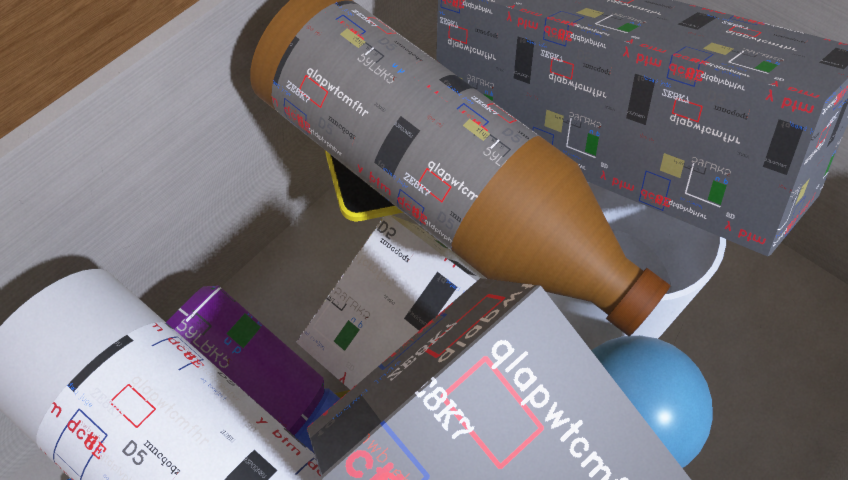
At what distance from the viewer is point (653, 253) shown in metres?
0.46

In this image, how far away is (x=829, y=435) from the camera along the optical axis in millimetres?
480

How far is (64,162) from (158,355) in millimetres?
101

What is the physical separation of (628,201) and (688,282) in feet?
0.19

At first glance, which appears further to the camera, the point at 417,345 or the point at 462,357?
the point at 417,345

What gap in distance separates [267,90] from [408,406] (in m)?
0.19

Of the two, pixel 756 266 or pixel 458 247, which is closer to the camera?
pixel 458 247

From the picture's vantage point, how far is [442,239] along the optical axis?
1.148 ft

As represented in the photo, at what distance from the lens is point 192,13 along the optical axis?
35.6 cm

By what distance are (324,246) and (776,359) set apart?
0.32 metres

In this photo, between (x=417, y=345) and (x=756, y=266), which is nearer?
(x=417, y=345)

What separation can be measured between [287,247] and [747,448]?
33.8 cm

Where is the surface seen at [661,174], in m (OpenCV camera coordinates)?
(0.111, -0.031, 0.347)

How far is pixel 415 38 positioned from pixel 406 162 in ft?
0.74

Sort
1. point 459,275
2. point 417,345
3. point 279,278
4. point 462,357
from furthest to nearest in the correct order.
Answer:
point 279,278 > point 459,275 > point 417,345 > point 462,357

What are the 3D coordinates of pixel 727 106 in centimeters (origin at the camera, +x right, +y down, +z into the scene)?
(12.7, -5.6, 31.1)

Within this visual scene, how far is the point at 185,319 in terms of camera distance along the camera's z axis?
39.4 cm

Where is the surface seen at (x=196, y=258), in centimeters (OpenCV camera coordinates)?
(-14.6, 1.2, 47.8)

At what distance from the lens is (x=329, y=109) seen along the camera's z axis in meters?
0.35

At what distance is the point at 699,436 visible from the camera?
0.33 m

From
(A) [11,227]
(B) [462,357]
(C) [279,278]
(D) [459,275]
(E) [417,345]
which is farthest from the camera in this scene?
(C) [279,278]

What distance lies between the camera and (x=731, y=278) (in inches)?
21.04

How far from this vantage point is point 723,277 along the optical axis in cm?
53.5
